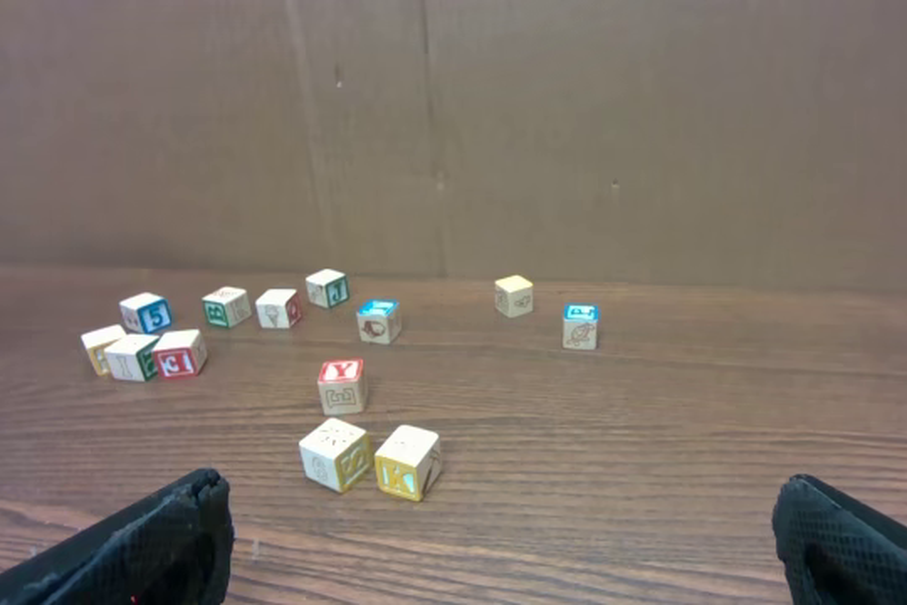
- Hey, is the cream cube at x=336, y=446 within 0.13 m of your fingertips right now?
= No
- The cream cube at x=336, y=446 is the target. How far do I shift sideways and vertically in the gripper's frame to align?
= 0.112 m left, 0.150 m down
